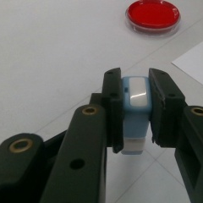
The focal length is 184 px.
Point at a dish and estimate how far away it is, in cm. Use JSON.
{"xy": [152, 15], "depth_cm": 26.3}
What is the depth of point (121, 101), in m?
0.084
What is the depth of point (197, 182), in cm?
6.5
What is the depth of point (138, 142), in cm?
11.5
